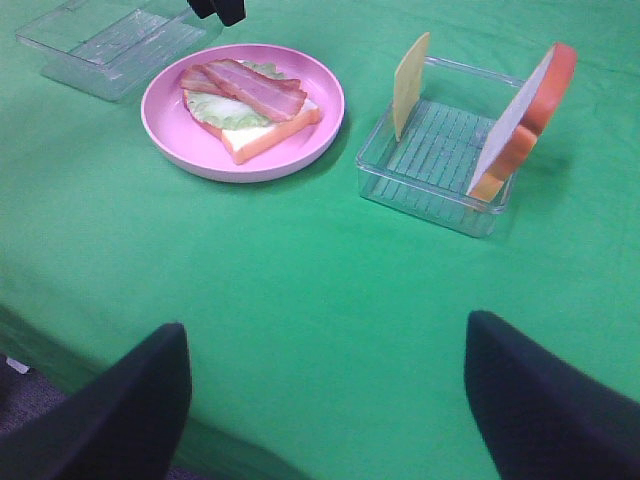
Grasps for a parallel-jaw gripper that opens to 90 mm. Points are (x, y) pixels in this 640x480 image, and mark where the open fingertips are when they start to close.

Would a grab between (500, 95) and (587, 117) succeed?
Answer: Yes

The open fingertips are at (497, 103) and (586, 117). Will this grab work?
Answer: Yes

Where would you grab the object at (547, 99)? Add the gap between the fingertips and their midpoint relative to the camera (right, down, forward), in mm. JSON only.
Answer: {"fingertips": [[522, 86], [574, 101]], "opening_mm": 41, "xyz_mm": [186, -105, 412]}

